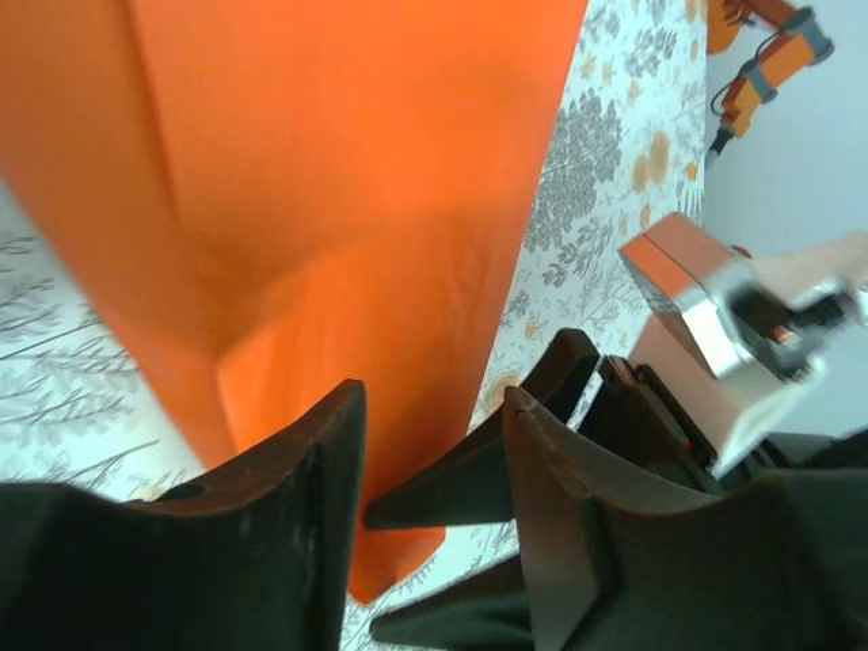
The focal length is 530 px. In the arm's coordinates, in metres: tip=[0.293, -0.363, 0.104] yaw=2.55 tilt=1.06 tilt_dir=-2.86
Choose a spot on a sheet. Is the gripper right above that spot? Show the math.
Sheet: pixel (83, 421)
Going straight down, the gripper lands at: (259, 352)
Gap right in the image ~ -0.063 m
Gap up in the image ~ -0.014 m
Image right, in the arm's axes = (cos(yaw), sin(yaw)) = (cos(2.55), sin(2.55)) = (-0.830, 0.558)
Image up, in the arm's axes = (-sin(yaw), cos(yaw)) = (-0.558, -0.830)
Move = gap right * image right + gap up * image up = -0.063 * (-0.830, 0.558) + (-0.014) * (-0.558, -0.830) = (0.060, -0.024) m
New position = tip + move = (0.293, -0.363) + (0.060, -0.024) = (0.353, -0.387) m
Length of the move = sqrt(0.060**2 + (-0.024)**2) = 0.065 m
Lined up (within 0.02 m)? 0.065 >= 0.02, so no
